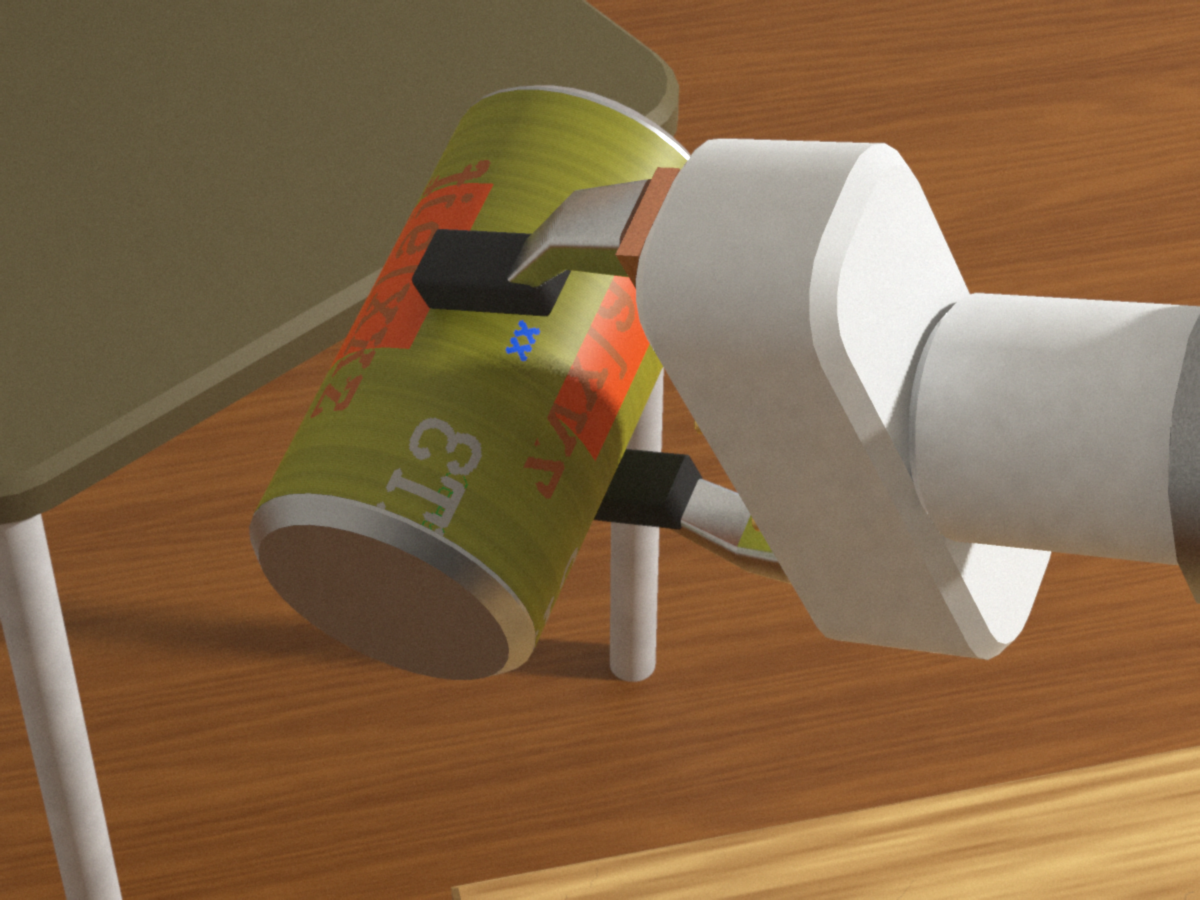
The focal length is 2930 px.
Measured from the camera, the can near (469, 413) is 0.61 m away.
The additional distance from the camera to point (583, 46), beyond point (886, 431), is 0.92 m.
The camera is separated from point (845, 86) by 2.17 m.
